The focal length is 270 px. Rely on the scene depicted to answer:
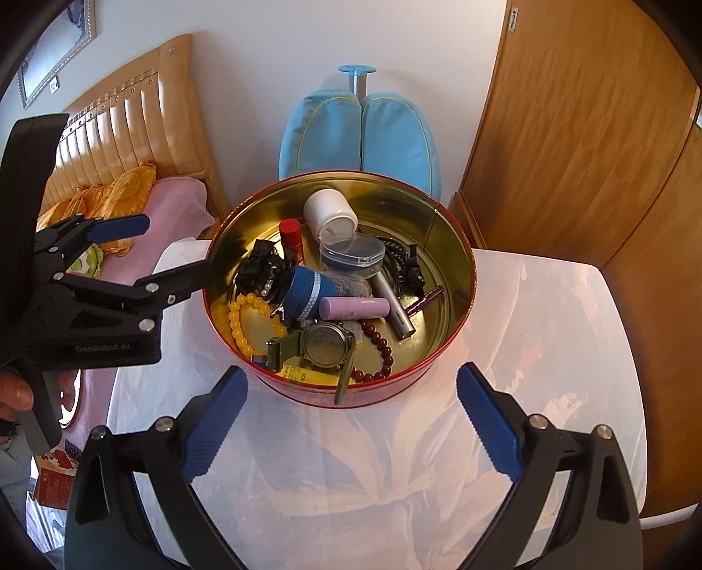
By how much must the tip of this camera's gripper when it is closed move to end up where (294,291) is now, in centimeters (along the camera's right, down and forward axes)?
(-5.7, -3.7, 11.9)

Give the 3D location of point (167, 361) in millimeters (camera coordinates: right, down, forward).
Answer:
(-220, 81, 254)

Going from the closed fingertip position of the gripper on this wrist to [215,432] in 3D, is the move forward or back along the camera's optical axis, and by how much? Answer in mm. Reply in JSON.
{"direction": "back", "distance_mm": 50}

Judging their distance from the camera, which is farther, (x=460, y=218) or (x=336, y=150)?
(x=460, y=218)

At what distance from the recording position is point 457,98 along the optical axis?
73.6 centimetres

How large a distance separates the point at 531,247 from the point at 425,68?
68.0cm

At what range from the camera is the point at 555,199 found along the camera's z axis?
49.2 centimetres

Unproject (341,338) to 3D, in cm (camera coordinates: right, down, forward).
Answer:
(-1.1, 4.2, 24.5)

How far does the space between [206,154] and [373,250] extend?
0.957 m

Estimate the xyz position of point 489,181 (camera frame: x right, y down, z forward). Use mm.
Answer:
(486, -398, 814)

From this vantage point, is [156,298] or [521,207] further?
[521,207]

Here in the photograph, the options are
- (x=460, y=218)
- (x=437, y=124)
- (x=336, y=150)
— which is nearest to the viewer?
(x=336, y=150)

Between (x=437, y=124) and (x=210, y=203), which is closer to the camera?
(x=437, y=124)

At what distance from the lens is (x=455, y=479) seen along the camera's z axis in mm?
201

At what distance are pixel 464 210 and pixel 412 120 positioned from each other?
1.823 ft

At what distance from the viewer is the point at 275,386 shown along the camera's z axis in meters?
0.220

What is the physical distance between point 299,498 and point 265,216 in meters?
0.318

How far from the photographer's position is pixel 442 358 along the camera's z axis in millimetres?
274

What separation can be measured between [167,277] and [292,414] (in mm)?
179

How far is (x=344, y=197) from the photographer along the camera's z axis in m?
0.341

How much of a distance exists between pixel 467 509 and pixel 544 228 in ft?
2.127

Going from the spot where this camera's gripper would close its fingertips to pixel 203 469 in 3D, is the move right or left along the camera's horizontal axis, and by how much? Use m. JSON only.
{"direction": "left", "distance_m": 0.052}

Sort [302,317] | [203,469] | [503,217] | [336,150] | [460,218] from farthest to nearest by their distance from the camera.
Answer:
[460,218] > [503,217] > [336,150] > [302,317] > [203,469]

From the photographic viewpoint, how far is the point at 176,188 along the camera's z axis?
780mm

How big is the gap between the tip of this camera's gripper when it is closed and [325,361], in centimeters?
12.3

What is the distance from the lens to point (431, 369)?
267 mm

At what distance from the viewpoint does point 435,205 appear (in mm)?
295
